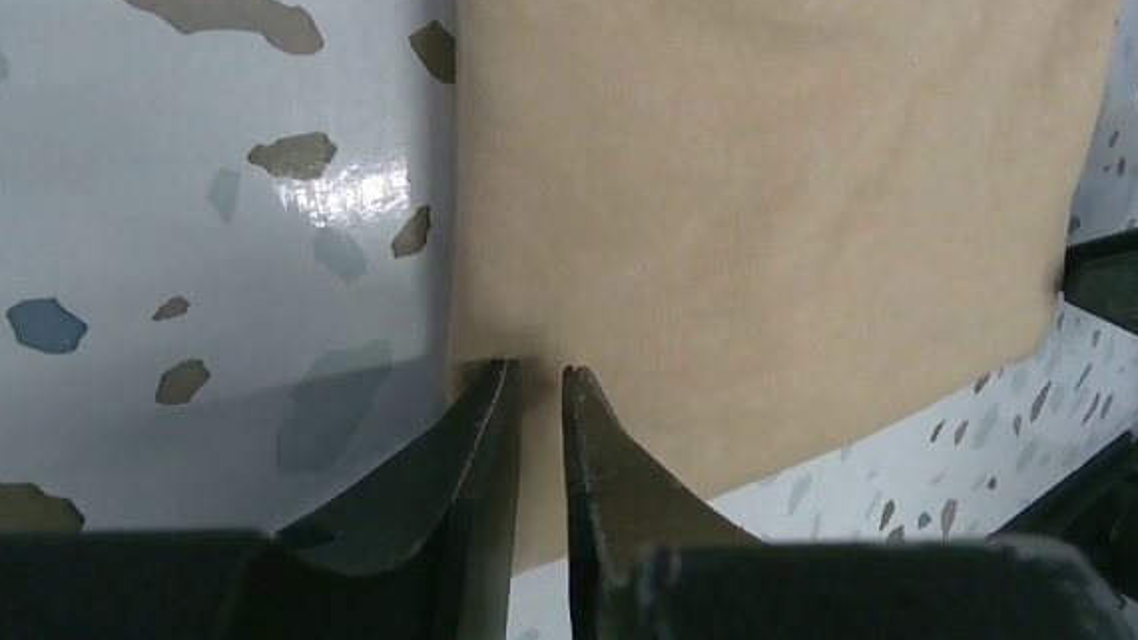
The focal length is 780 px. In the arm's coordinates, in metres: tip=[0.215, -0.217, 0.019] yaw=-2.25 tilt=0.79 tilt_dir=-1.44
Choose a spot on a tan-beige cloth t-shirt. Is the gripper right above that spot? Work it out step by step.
Tan-beige cloth t-shirt: at (790, 8)
Where the gripper would land: (521, 365)
Offset right in the image ≈ 0.066 m
Offset up in the image ≈ 0.068 m
Image right, in the arm's axes = (cos(yaw), sin(yaw)) = (cos(-2.25), sin(-2.25)) = (-0.628, -0.778)
Image up, in the arm's axes = (-sin(yaw), cos(yaw)) = (0.778, -0.628)
Move = offset right × image right + offset up × image up = 0.066 × (-0.628, -0.778) + 0.068 × (0.778, -0.628) = (0.011, -0.094) m
Goal = tip + move = (0.215, -0.217) + (0.011, -0.094) = (0.226, -0.311) m
Length of the move = √(0.011² + (-0.094)²) = 0.095 m
Lined up (within 0.02 m)? 0.095 ≥ 0.02, so no
